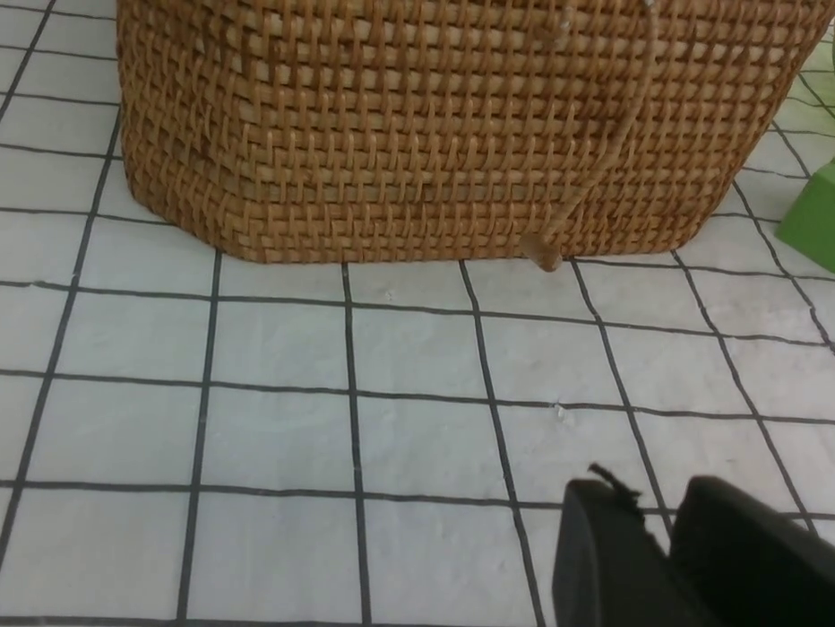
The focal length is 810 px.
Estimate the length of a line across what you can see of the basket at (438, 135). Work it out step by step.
Actual size ≈ 24.6 cm
Edge pixels: (121, 134), (761, 134)
Size in pixels = 761 - 121 = 640 px
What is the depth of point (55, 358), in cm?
26.5
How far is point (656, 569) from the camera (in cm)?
8.9
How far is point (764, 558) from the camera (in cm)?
9.5
